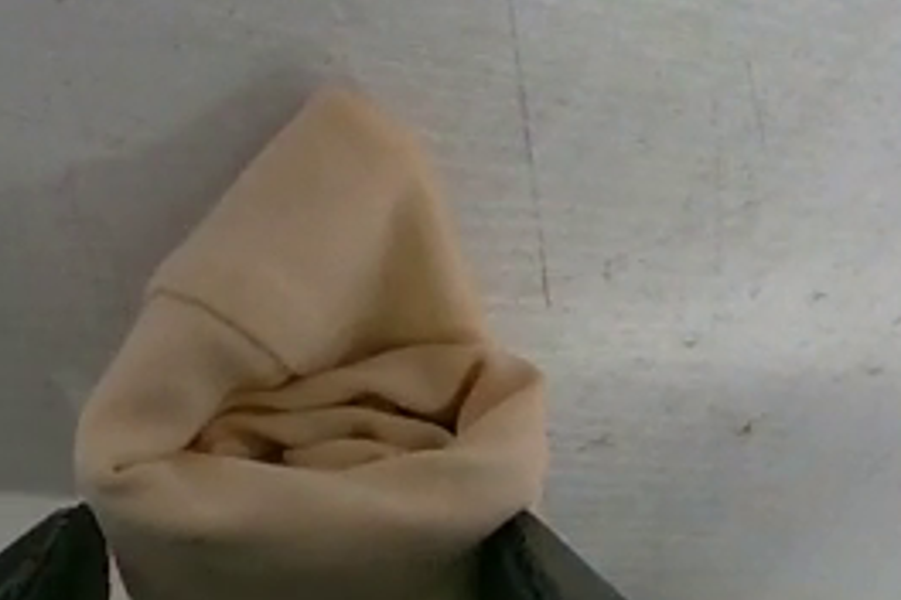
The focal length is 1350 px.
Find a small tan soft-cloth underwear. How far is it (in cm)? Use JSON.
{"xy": [308, 431], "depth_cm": 13.5}
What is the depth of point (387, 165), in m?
0.13
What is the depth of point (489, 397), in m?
0.14
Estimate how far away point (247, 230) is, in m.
0.13
